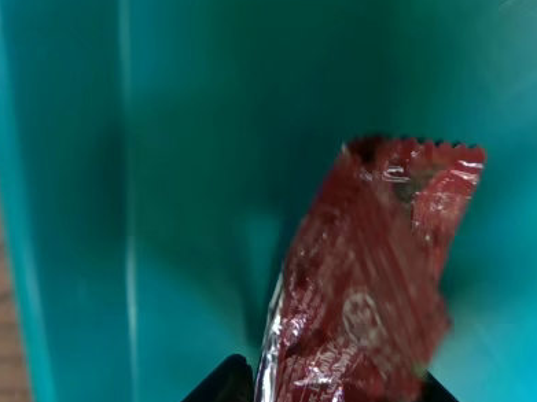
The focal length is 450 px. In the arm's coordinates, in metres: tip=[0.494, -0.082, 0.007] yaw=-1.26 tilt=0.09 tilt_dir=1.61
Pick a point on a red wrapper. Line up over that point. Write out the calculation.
Red wrapper: pixel (357, 317)
Going straight down, the gripper lands at: (319, 378)
Gap right in the image ≈ 0.008 m
Gap up in the image ≈ 0.022 m
Image right, in the arm's axes = (cos(yaw), sin(yaw)) = (cos(-1.26), sin(-1.26)) = (0.306, -0.952)
Image up, in the arm's axes = (-sin(yaw), cos(yaw)) = (0.952, 0.306)
Move = gap right × image right + gap up × image up = 0.008 × (0.306, -0.952) + 0.022 × (0.952, 0.306) = (0.023, -0.001) m
Target = tip + move = (0.494, -0.082) + (0.023, -0.001) = (0.517, -0.083) m
Length of the move = √(0.023² + (-0.001)²) = 0.023 m
Lined up to begin with (within 0.02 m)? 0.023 ≥ 0.02, so no
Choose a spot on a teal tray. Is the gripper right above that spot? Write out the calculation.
Teal tray: pixel (180, 87)
Going straight down, the gripper lands at: (319, 378)
Gap right in the image ≈ -0.026 m
Gap up in the image ≈ 0.059 m
Image right, in the arm's axes = (cos(yaw), sin(yaw)) = (cos(-1.26), sin(-1.26)) = (0.306, -0.952)
Image up, in the arm's axes = (-sin(yaw), cos(yaw)) = (0.952, 0.306)
Move = gap right × image right + gap up × image up = -0.026 × (0.306, -0.952) + 0.059 × (0.952, 0.306) = (0.048, 0.043) m
Target = tip + move = (0.494, -0.082) + (0.048, 0.043) = (0.542, -0.039) m
Length of the move = √(0.048² + 0.043²) = 0.064 m
Lined up (within 0.02 m)? 0.064 ≥ 0.02, so no
